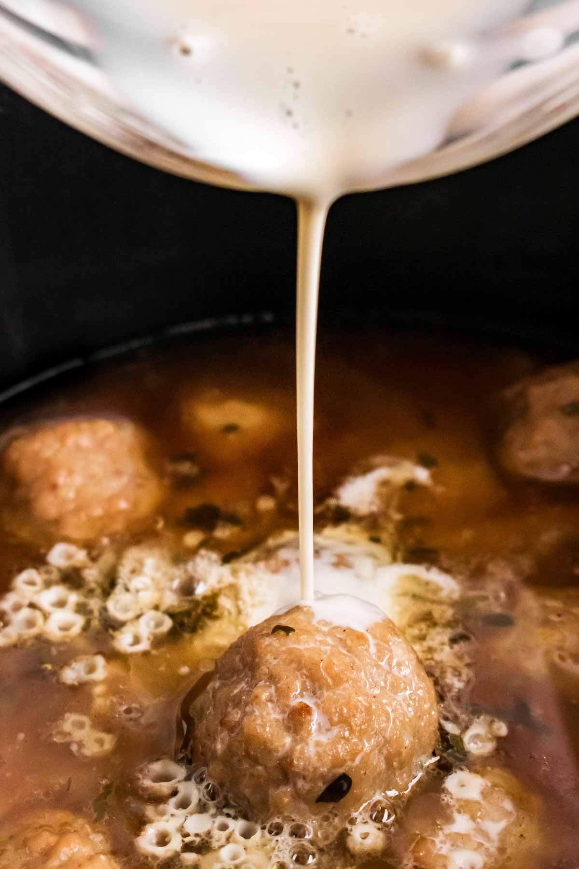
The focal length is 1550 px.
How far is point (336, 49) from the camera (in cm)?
23.0
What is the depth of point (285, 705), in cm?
24.6
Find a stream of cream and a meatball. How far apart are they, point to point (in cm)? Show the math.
Stream of cream: pixel (306, 373), depth ≈ 26.7 cm
Meatball: pixel (316, 712), depth ≈ 24.6 cm
Offset in the image plane ≈ 5.5 cm
Depth offset = 26.7 - 24.6 = 2.1 cm
Straight-line distance = √(offset in the image plane² + depth offset²) = √(5.5² + 2.1²) = 5.9 cm
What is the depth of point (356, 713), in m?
0.25
